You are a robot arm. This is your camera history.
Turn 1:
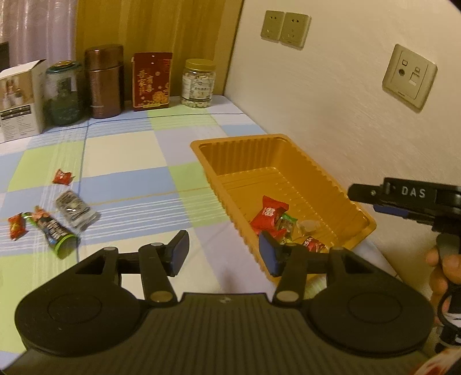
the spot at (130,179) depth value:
353 mm
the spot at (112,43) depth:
452 mm
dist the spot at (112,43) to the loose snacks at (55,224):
505 mm
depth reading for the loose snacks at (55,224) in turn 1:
234 mm
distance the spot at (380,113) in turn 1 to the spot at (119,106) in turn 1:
609 mm
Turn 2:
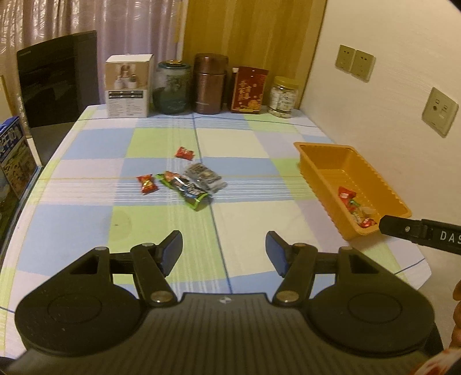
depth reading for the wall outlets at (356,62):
504 mm
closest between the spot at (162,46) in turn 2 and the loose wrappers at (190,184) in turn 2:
the loose wrappers at (190,184) in turn 2
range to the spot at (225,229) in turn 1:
311 mm
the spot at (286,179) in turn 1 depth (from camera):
426 mm
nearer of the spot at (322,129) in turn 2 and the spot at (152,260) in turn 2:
the spot at (152,260) in turn 2
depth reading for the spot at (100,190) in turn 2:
367 mm
